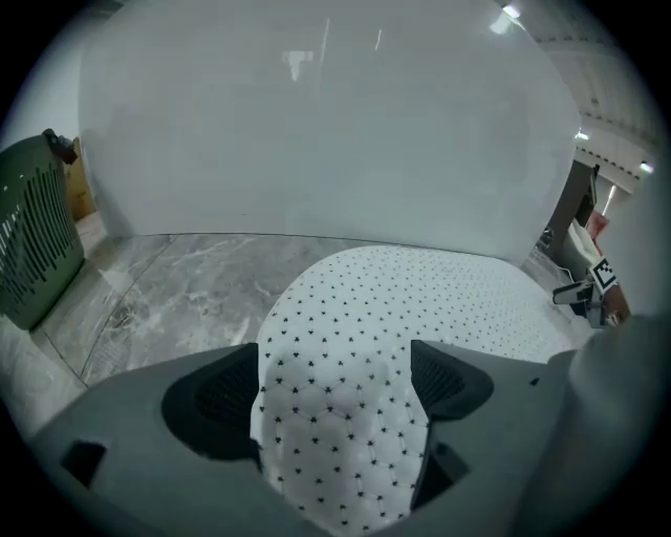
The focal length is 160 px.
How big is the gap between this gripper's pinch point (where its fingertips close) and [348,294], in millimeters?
70

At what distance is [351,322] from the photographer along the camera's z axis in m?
0.149

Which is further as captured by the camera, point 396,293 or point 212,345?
point 396,293

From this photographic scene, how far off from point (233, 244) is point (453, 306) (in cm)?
33.5

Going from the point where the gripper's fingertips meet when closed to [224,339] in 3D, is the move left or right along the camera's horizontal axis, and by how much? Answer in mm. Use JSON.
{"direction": "left", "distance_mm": 111}

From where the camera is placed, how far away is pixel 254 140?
0.537 feet

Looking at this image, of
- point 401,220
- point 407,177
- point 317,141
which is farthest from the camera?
point 401,220

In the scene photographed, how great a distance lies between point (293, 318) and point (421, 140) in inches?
11.25

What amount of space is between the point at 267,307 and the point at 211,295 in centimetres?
7.4

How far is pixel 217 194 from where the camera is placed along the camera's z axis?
204 mm

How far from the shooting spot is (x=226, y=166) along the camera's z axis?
17.9cm

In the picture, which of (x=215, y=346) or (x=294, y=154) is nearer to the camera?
(x=215, y=346)

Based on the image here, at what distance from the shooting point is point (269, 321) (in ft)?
0.459

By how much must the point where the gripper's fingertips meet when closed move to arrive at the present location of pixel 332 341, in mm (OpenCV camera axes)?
(-10, 14, 23)

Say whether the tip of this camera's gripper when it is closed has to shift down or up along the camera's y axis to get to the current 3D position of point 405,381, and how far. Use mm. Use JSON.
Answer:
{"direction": "down", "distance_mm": 44}

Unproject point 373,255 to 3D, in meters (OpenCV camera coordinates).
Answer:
(0.059, -0.017, 0.238)

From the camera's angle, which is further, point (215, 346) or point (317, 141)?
point (317, 141)

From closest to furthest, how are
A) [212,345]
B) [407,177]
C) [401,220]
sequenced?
[212,345] → [407,177] → [401,220]

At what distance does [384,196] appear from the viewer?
231 mm

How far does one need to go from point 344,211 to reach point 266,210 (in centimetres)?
12.5

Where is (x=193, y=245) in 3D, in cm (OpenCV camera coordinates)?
(-24.1, -3.5, 21.3)

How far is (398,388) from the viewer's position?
0.345 ft

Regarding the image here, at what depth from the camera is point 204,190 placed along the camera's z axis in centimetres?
19.4

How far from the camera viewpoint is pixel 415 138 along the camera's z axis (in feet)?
0.567

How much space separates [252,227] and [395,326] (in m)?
0.263

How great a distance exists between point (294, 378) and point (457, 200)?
0.351 m

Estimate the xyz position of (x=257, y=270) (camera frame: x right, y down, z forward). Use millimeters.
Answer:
(-101, 4, 193)
